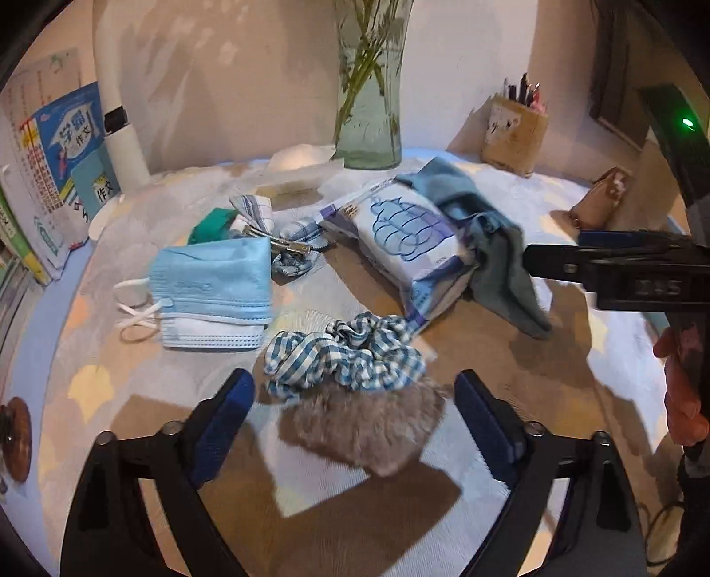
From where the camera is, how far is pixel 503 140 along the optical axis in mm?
306

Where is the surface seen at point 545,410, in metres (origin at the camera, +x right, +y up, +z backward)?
(0.116, -0.068, -0.122)

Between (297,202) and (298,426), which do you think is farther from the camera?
(297,202)

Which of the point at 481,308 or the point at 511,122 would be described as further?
the point at 511,122

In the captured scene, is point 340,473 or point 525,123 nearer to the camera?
point 340,473

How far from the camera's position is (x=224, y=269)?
0.134m

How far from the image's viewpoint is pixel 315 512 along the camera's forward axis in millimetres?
93

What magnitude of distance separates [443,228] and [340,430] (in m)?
0.117

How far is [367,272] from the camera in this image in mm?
187

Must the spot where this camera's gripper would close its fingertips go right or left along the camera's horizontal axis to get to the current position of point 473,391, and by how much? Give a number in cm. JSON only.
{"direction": "right", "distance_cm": 4.5}

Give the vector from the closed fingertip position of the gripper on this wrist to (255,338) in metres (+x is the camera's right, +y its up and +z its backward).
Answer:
(-0.053, 0.011, -0.013)

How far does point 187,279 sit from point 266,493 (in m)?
0.118

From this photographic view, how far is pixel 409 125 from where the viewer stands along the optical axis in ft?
1.126

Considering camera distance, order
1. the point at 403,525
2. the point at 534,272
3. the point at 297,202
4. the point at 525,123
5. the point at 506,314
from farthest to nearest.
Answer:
the point at 525,123 → the point at 297,202 → the point at 506,314 → the point at 534,272 → the point at 403,525

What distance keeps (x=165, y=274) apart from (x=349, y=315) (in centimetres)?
11.3

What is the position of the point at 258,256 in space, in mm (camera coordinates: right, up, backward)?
(-50, 21, -139)

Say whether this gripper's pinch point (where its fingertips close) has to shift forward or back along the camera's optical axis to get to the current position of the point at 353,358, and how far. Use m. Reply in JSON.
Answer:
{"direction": "back", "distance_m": 0.024}

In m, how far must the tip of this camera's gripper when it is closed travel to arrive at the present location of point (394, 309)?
0.053

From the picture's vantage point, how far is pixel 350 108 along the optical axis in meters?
0.268

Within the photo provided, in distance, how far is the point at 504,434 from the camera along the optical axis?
0.065 m

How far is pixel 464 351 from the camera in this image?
15.0 centimetres

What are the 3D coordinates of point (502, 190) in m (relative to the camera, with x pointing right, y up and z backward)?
(0.187, 0.132, -0.285)

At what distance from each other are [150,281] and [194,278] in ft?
0.102

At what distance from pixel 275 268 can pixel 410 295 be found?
0.090 metres

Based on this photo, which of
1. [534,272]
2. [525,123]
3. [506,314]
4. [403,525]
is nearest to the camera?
[403,525]

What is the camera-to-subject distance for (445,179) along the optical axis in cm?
17.1

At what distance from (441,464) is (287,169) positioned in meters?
0.237
